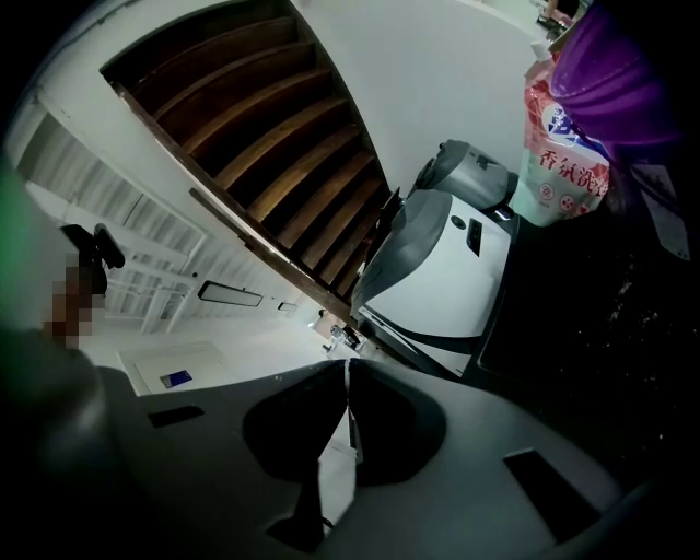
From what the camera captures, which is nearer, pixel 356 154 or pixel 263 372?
pixel 356 154

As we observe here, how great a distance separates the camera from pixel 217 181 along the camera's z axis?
701mm

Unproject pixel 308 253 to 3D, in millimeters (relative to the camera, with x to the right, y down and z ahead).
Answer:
(-324, -216, 1344)

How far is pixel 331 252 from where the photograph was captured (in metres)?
1.510

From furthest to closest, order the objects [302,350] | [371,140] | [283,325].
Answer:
[283,325] → [302,350] → [371,140]

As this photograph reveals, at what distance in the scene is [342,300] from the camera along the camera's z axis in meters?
1.714

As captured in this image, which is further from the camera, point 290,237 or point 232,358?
point 232,358

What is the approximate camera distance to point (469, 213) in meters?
0.457

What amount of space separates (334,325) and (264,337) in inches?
83.89

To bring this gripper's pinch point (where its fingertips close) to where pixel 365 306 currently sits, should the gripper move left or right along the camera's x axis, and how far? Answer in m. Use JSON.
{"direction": "right", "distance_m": 0.072}

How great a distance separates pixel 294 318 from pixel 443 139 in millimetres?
4842

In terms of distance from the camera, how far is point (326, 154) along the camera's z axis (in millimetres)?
1038

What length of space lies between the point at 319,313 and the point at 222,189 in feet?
14.034

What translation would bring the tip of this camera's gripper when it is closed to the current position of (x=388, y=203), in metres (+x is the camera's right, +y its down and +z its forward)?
(0.139, -0.296, 0.392)

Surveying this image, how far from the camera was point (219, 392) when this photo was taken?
1.95 inches

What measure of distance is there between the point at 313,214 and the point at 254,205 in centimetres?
42.8

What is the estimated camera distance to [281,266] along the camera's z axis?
156.5cm

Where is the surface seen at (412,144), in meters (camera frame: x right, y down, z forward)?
(0.530, -1.097, 1.075)

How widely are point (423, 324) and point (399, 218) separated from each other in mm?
323

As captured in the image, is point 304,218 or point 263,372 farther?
point 263,372

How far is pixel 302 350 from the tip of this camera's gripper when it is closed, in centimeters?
370.6

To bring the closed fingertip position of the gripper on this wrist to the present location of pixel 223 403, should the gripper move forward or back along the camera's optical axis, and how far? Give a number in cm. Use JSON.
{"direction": "back", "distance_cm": 6.3}

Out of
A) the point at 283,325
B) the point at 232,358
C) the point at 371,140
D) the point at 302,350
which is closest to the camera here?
the point at 371,140

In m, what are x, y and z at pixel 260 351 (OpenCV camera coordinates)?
(-1.338, 1.117, 2.250)

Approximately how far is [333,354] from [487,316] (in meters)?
4.262

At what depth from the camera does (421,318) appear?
0.457 metres

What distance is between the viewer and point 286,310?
3.867 m
